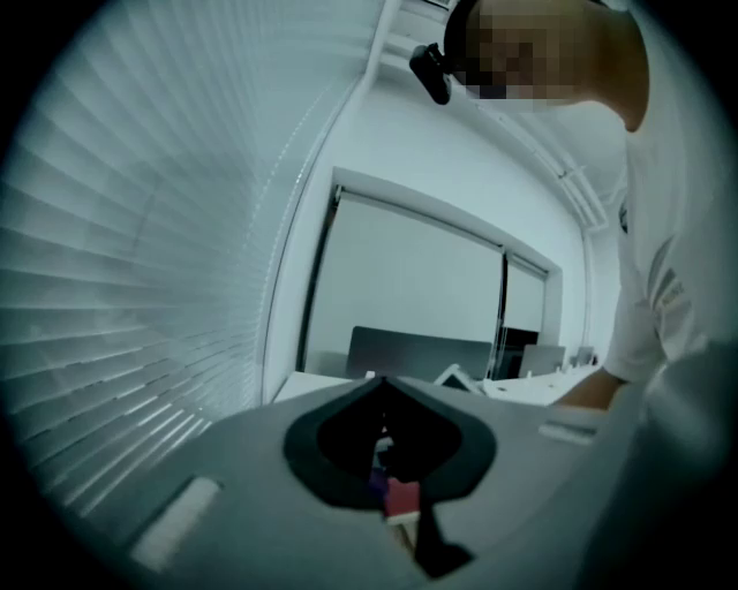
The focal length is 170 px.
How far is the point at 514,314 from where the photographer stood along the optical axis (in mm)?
1338

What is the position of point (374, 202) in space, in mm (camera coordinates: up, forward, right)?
(583, 1065, -1)

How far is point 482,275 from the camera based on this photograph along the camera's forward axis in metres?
1.232

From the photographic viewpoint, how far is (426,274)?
43.70 inches

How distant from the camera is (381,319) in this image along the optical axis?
1.019 m

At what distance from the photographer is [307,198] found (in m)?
0.574

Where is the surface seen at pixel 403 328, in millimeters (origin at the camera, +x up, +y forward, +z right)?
(-234, 1046, 177)

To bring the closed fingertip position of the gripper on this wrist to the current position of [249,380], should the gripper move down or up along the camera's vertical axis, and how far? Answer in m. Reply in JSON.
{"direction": "down", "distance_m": 0.214}

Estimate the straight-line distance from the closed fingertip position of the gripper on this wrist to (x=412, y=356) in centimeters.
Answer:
76.1

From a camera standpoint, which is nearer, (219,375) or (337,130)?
(219,375)

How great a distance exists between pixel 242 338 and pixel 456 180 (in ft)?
4.740

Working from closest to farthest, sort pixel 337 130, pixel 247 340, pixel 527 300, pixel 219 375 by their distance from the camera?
1. pixel 219 375
2. pixel 247 340
3. pixel 337 130
4. pixel 527 300

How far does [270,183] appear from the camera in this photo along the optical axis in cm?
34.5

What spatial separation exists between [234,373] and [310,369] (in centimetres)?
60.7

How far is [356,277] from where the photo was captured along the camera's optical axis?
3.293 ft

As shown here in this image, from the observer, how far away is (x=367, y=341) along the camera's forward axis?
0.762 meters

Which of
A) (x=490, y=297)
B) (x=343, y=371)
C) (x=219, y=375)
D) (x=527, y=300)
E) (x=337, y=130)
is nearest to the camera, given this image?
(x=219, y=375)

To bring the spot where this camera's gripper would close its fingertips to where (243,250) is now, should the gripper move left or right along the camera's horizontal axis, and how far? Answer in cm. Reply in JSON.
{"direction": "left", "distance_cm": 29.2}

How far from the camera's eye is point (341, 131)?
2.335 feet

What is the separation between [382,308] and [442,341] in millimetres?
387

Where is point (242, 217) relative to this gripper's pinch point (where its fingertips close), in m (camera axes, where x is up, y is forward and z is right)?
(0.203, 0.177, -0.274)

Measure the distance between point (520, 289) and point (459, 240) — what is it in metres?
0.868

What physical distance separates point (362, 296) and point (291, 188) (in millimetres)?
671

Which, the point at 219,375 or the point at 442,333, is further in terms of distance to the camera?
the point at 442,333

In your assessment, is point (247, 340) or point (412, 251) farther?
point (412, 251)

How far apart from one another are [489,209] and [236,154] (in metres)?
1.463

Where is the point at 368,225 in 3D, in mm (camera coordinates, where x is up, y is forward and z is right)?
(411, 1043, -36)
